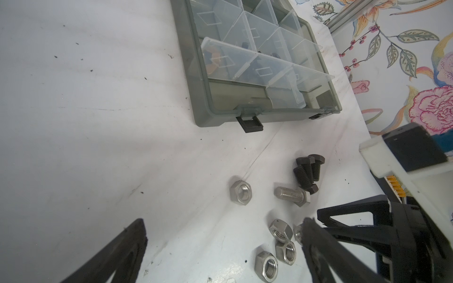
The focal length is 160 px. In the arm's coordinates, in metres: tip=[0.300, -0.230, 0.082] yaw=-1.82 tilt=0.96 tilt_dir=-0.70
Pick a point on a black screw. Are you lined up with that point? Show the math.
Black screw: pixel (320, 159)
Spot straight below the gripper: (183, 219)
Error right in the picture: about 0.218 m
Error up in the picture: about 0.074 m
Picture right, in the arm's axes = (cos(yaw), sin(yaw)) = (cos(-1.82), sin(-1.82)) = (-0.247, -0.969)
Picture up, in the arm's axes = (-sin(yaw), cos(yaw)) = (0.969, -0.247)
Move = error right * picture right + error up * picture up = 0.218 * (-0.247, -0.969) + 0.074 * (0.969, -0.247) = (0.018, -0.230) m
New position = tip + move = (0.300, -0.230) + (0.018, -0.230) = (0.318, -0.460) m
Length of the move = sqrt(0.018^2 + (-0.230)^2) = 0.231 m
Lined up (within 0.02 m)? 0.231 >= 0.02, so no
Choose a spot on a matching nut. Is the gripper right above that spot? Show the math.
Matching nut: pixel (285, 249)
Spot straight below the gripper: (183, 219)
Error right in the picture: about 0.126 m
Error up in the picture: about -0.037 m
Picture right, in the arm's axes = (cos(yaw), sin(yaw)) = (cos(-1.82), sin(-1.82)) = (-0.247, -0.969)
Picture up, in the arm's axes = (-sin(yaw), cos(yaw)) = (0.969, -0.247)
Move = error right * picture right + error up * picture up = 0.126 * (-0.247, -0.969) + (-0.037) * (0.969, -0.247) = (-0.067, -0.113) m
New position = tip + move = (0.300, -0.230) + (-0.067, -0.113) = (0.233, -0.343) m
Length of the move = sqrt((-0.067)^2 + (-0.113)^2) = 0.131 m
Lined up (within 0.02 m)? 0.131 >= 0.02, so no
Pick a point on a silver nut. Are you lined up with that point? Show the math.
Silver nut: pixel (266, 265)
Spot straight below the gripper: (183, 219)
Error right in the picture: about 0.096 m
Error up in the picture: about -0.049 m
Picture right, in the arm's axes = (cos(yaw), sin(yaw)) = (cos(-1.82), sin(-1.82)) = (-0.247, -0.969)
Picture up, in the arm's axes = (-sin(yaw), cos(yaw)) = (0.969, -0.247)
Move = error right * picture right + error up * picture up = 0.096 * (-0.247, -0.969) + (-0.049) * (0.969, -0.247) = (-0.071, -0.081) m
New position = tip + move = (0.300, -0.230) + (-0.071, -0.081) = (0.229, -0.311) m
Length of the move = sqrt((-0.071)^2 + (-0.081)^2) = 0.108 m
Lined up (within 0.02 m)? 0.108 >= 0.02, so no
